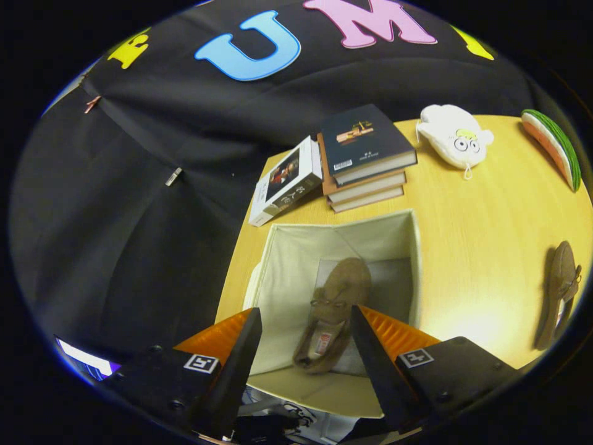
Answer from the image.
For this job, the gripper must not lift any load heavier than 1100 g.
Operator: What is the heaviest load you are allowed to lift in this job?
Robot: 1100 g
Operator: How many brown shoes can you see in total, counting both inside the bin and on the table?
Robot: Two
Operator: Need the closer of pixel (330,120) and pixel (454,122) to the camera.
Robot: pixel (454,122)
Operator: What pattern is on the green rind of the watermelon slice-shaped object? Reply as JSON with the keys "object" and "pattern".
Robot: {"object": "watermelon slice", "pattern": "stripes"}
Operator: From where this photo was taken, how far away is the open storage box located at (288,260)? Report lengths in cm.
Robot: 31 cm
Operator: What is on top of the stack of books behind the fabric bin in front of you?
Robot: A black book
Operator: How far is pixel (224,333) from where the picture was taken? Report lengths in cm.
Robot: 10 cm
